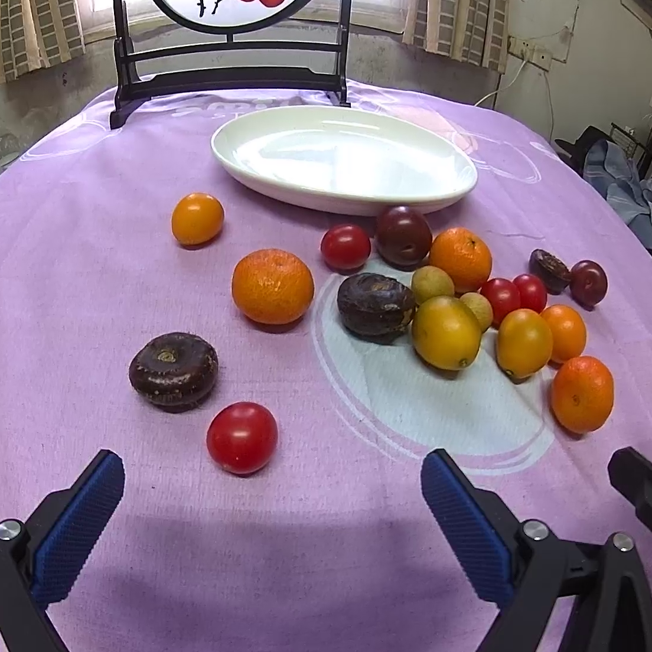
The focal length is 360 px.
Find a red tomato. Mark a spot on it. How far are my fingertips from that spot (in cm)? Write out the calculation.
Where the fingertips would meet: at (271, 447), depth ≈ 13.1 cm
Red tomato: at (242, 432), depth ≈ 14.0 cm
Ahead = object depth - fingertip depth = 14.0 - 13.1 = 0.9 cm
Right of the fingertips ≈ -1.1 cm
Down from the fingertips ≈ -0.4 cm
Straight-line distance = √(ahead² + right² + down²) = √(0.9² + (-1.1)² + (-0.4)²) = 1.5 cm
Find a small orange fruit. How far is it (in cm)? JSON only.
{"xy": [459, 250], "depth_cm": 20.2}
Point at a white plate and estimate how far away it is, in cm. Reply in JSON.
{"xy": [314, 157], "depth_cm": 32.7}
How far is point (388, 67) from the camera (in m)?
0.85
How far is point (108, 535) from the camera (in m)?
0.13
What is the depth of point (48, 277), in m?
0.23
